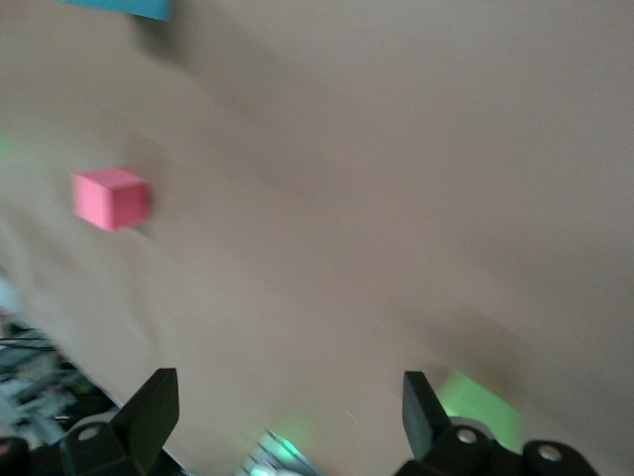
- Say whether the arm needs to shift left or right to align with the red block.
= left
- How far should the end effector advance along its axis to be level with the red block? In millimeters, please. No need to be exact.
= 321
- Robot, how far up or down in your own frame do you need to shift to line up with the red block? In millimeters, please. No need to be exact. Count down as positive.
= -77
